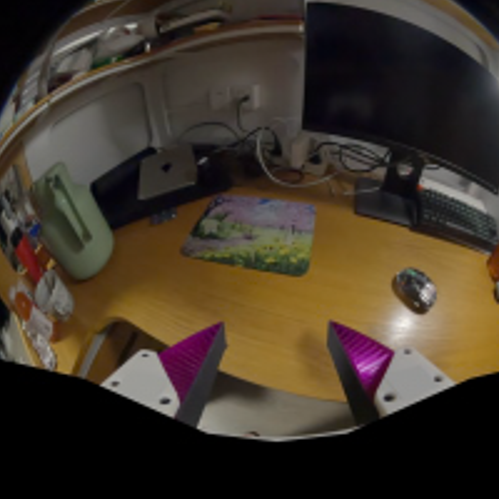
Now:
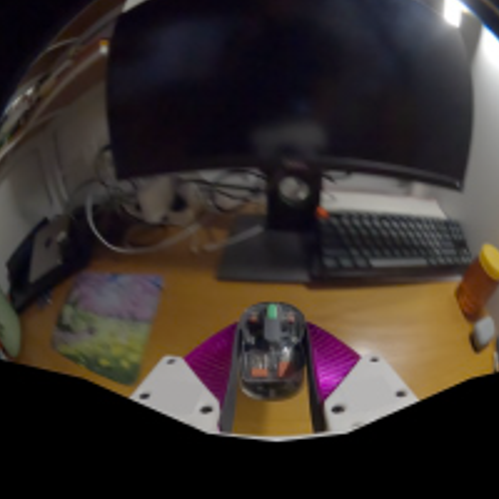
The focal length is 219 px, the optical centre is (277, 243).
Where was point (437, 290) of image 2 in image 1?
[477, 255]
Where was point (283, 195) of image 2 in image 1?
[399, 171]
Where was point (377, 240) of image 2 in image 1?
[449, 212]
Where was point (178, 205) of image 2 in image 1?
[316, 160]
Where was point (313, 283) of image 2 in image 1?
[412, 228]
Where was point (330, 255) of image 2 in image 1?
[426, 212]
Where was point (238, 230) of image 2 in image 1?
[362, 186]
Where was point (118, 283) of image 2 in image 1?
[271, 205]
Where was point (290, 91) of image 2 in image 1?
[426, 118]
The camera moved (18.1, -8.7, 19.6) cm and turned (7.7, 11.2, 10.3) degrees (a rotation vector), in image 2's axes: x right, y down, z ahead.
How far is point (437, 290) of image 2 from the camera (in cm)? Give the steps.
In image 1: (477, 255)
Lens distortion: too large to triangulate
Depth ~ 32.5 cm
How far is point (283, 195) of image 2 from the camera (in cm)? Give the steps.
In image 1: (399, 171)
Lens distortion: too large to triangulate
Depth ~ 39.5 cm
